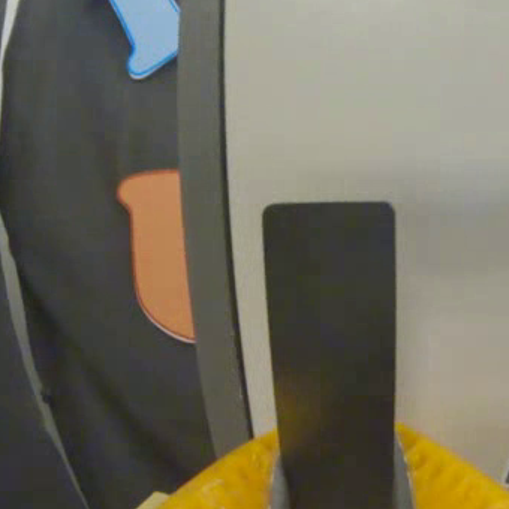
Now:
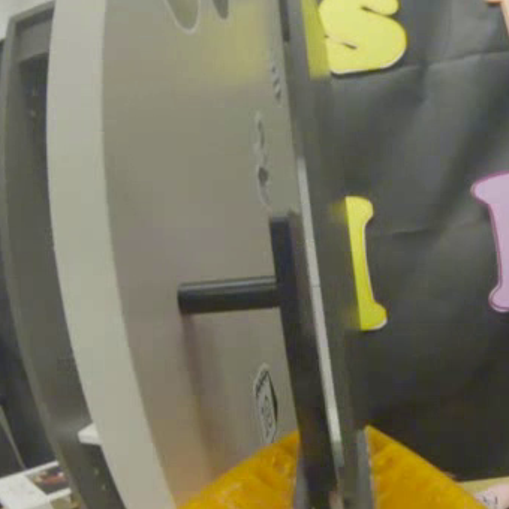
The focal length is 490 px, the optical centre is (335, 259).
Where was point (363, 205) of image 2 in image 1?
out of view
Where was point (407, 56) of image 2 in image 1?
out of view
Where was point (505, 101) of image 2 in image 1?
out of view
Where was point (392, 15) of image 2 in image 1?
out of view
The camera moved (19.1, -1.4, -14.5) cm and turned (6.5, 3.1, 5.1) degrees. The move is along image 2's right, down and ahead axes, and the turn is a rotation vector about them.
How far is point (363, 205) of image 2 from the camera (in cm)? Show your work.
Match in image 1: out of view, so can't triangulate
Depth ≈ 97.8 cm
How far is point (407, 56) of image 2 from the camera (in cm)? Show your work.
Match in image 1: out of view, so can't triangulate
Depth ≈ 95.3 cm
